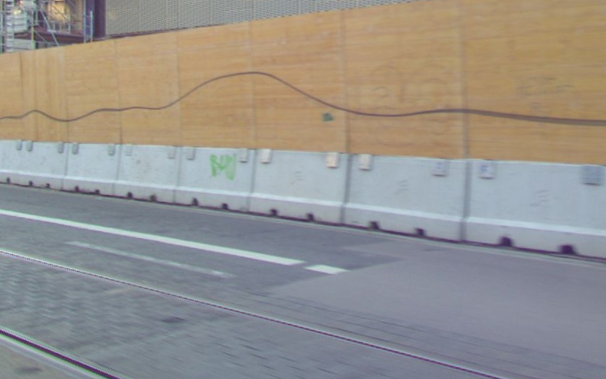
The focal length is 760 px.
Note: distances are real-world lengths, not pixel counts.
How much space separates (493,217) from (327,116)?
301 cm

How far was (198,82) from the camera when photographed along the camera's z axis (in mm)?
13164

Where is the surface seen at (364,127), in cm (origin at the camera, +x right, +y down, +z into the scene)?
(87, -85, 1059)

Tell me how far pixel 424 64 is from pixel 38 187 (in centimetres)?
1053

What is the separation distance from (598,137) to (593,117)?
0.72ft

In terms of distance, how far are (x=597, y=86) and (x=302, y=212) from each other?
4.78m

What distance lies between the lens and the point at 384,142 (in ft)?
34.0

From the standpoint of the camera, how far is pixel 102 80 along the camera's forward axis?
15328 millimetres

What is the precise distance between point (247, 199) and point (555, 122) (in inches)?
211

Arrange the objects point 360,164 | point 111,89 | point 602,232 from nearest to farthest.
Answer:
point 602,232, point 360,164, point 111,89

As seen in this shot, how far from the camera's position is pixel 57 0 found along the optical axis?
40.8 meters

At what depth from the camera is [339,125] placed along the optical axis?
10902mm

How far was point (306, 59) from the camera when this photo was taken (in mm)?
11216

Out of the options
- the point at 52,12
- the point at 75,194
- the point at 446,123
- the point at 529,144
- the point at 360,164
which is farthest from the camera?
the point at 52,12

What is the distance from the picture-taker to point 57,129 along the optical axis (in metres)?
16.8

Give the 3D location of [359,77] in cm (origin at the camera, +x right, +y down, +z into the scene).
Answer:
(80, -151, 1055)

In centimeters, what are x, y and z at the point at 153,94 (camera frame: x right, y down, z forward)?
(-273, -171, 1415)

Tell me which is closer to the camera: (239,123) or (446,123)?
(446,123)

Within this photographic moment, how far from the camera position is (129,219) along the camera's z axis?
12.1 metres

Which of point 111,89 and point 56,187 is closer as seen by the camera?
point 111,89

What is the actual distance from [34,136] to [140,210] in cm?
536

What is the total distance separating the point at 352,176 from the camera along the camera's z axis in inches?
427

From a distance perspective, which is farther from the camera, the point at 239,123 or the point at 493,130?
the point at 239,123
